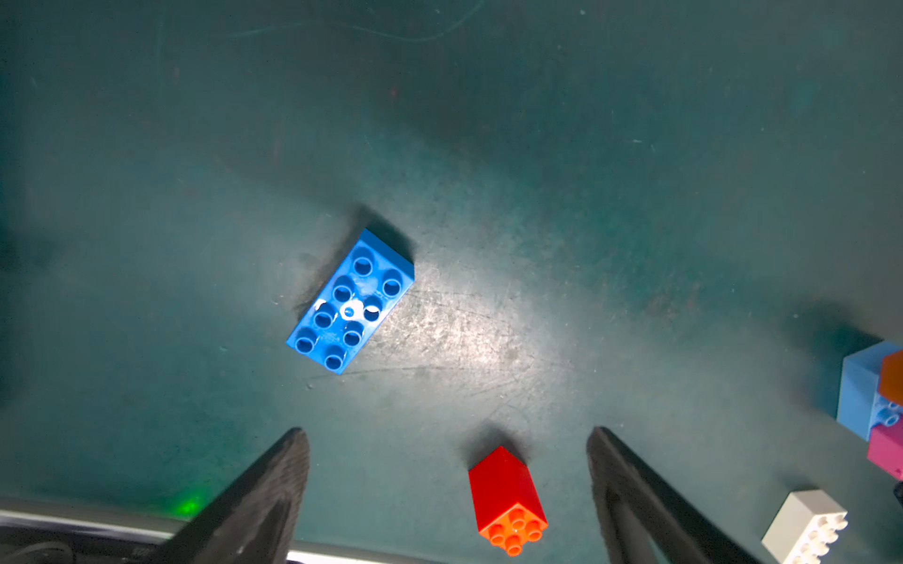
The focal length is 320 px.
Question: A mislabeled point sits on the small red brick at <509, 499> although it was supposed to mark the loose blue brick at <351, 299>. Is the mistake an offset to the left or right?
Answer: Right

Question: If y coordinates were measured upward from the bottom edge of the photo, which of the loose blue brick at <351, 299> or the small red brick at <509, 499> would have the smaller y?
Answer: The small red brick

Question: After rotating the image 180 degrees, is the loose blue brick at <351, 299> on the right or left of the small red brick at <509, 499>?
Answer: Right

